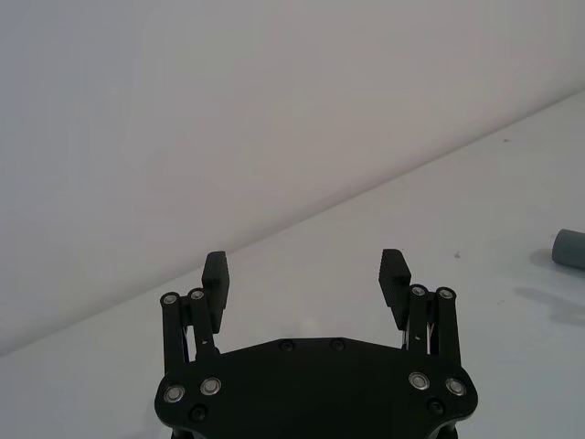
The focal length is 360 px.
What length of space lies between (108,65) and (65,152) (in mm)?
87

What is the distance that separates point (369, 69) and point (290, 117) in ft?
0.40

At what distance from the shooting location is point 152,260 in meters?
0.40

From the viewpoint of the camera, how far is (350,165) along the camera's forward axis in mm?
481

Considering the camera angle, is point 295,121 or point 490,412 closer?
point 490,412

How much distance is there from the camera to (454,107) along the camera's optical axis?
50.9 centimetres

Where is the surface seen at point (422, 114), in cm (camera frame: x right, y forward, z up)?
(18.0, 49.3, 14.6)

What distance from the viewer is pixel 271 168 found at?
1.380ft

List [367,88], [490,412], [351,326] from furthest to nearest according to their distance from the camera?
[367,88] > [351,326] > [490,412]

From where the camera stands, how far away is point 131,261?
0.39 meters

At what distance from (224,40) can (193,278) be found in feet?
0.82

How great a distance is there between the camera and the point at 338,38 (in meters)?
0.40

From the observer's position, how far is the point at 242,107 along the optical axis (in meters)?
0.37

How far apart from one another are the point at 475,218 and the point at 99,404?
40.5cm

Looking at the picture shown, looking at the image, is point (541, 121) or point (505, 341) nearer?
point (505, 341)

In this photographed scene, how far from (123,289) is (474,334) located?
0.35m

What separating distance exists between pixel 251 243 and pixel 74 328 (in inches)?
8.49

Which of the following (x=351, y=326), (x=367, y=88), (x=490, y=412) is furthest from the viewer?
(x=367, y=88)

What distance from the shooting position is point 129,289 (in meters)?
0.40

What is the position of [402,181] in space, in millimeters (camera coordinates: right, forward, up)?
(153, 497, 55)

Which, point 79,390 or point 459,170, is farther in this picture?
point 459,170

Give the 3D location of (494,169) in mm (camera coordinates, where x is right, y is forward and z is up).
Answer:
(267, 469, 68)

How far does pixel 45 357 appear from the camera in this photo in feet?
1.18
